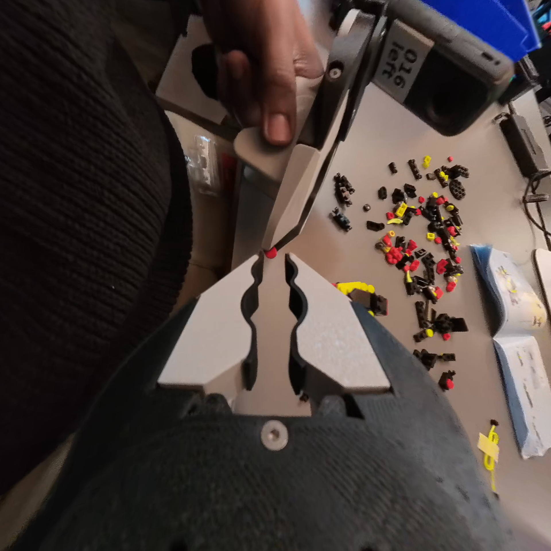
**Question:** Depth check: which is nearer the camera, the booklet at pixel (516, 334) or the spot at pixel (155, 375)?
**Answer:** Should be the spot at pixel (155, 375).

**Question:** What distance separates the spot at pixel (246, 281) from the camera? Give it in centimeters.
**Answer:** Close to 10.5 centimeters.

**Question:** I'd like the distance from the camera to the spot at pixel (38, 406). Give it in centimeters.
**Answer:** 9.5 centimeters or so.

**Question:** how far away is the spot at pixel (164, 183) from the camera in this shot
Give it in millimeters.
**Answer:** About 132 millimeters from the camera.

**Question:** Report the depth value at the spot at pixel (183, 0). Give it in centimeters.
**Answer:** I'd say 15.7 centimeters.

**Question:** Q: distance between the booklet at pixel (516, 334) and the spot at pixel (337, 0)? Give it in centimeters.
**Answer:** My estimate is 53.3 centimeters.

